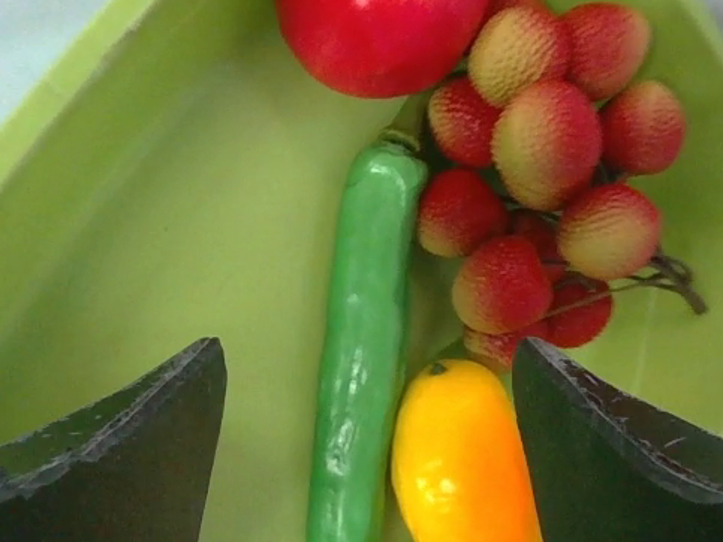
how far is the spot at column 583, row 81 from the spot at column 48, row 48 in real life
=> Approximately 192 mm.
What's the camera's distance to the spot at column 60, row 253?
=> About 224 mm from the camera.
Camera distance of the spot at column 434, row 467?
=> It's roughly 248 mm from the lens.
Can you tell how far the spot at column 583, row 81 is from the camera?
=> Roughly 240 mm from the viewpoint.
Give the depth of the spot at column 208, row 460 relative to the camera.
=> Roughly 134 mm.
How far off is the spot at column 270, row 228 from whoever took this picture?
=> Roughly 258 mm from the viewpoint.
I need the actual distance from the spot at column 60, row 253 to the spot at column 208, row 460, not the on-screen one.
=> Best guess: 125 mm.
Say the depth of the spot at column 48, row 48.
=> About 223 mm from the camera.
